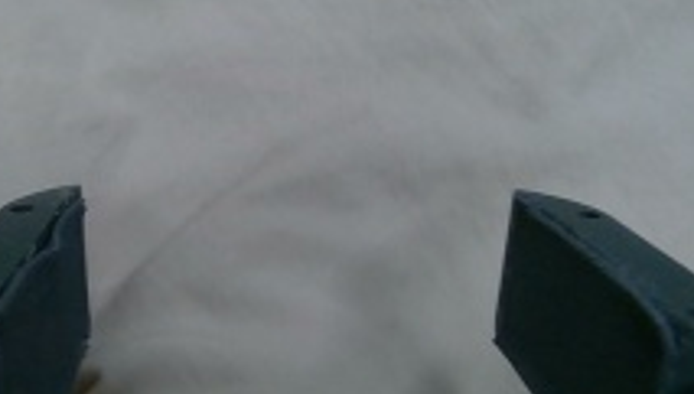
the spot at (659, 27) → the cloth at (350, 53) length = 0.075 m
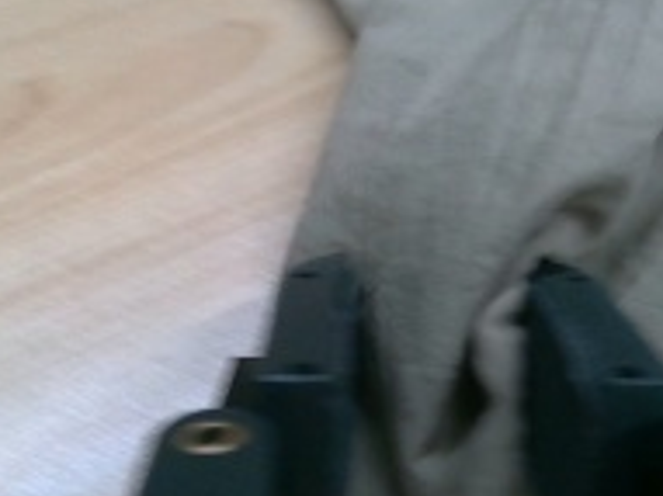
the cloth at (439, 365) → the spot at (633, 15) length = 0.071 m
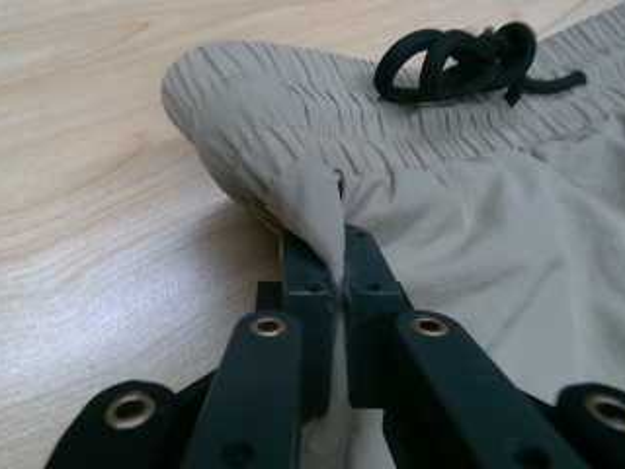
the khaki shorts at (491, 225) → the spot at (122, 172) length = 0.140 m
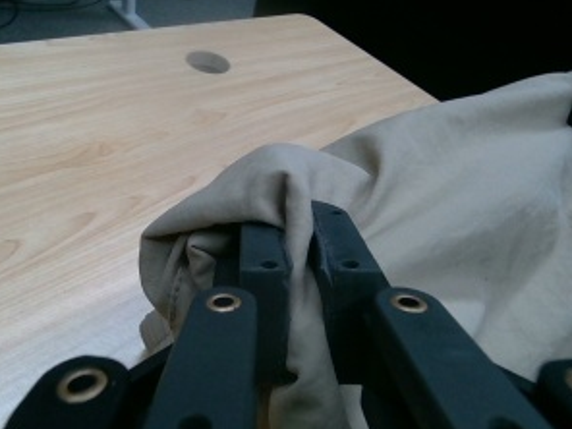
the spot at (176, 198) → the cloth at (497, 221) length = 0.219 m
